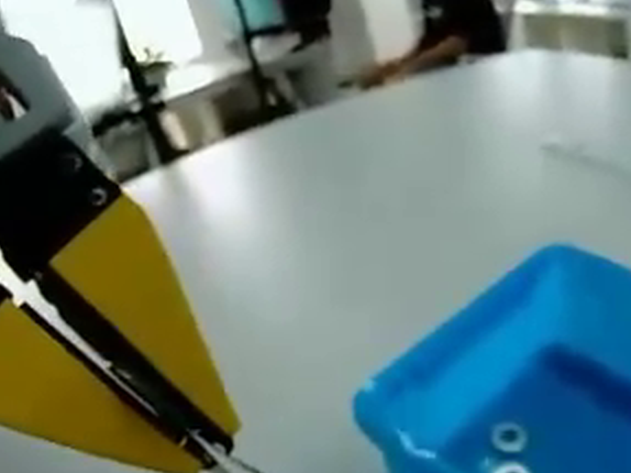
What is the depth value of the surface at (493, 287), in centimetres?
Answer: Around 16.9 centimetres.
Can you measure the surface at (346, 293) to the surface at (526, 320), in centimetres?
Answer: roughly 13.0 centimetres
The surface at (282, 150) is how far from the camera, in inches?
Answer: That's 23.9 inches.
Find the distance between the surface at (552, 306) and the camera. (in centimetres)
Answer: It's roughly 18.7 centimetres from the lens.
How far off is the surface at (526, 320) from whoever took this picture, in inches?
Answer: Roughly 7.1 inches.
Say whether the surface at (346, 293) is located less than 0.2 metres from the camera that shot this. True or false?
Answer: false
